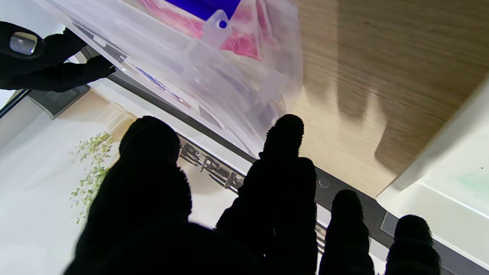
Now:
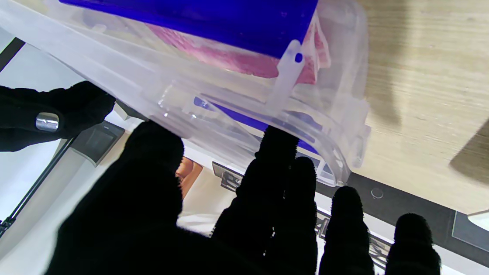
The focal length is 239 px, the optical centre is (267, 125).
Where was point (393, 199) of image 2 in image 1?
[337, 191]
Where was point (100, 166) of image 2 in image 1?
[58, 120]
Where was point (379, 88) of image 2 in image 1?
[316, 75]
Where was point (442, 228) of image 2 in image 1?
[373, 221]
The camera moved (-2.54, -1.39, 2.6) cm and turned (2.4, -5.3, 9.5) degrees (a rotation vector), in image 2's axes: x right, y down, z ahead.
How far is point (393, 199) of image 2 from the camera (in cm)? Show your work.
Same point in image 1: (337, 191)
Lens distortion: small
Corrected for the turn = (337, 191) rotated by (-2.4, 5.3, -9.5) degrees = (374, 189)
Parallax in x = 374 − 393 = -19 px
Pixels from centre = 374 − 267 = 107 px
Depth = (focal length × move right − pixels from centre × move ahead) ÷ parallax = (239 × (-2.54) − 107 × 2.6) ÷ (-19) = (-607.06 − 278.2) ÷ (-19) = -885.26 ÷ (-19) = 46.6 cm
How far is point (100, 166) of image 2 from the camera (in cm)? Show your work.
Same point in image 1: (58, 120)
Lens distortion: small
Corrected for the turn = (58, 120) rotated by (-2.4, 5.3, -9.5) degrees = (96, 160)
Parallax in y = 160 − 166 = -6 px, too small to triangulate
Depth ≈ 90.2 cm
